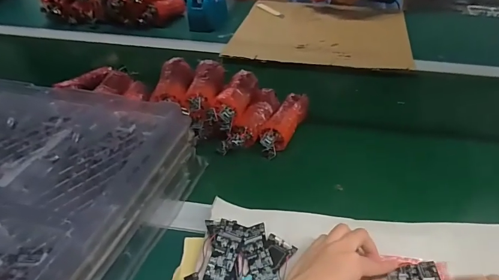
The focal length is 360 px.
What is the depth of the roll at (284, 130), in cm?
54.5
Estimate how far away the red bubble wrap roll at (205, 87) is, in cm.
54.7
